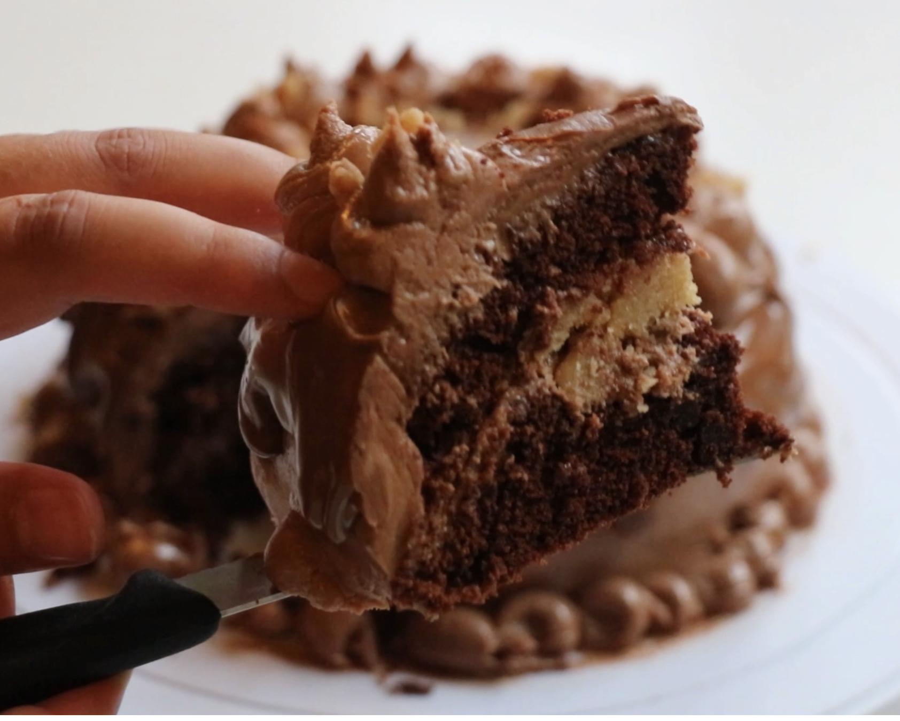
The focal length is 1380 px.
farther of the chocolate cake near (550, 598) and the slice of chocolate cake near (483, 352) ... The chocolate cake.
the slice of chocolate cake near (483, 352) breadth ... 81 millimetres.
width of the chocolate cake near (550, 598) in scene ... 191 millimetres.
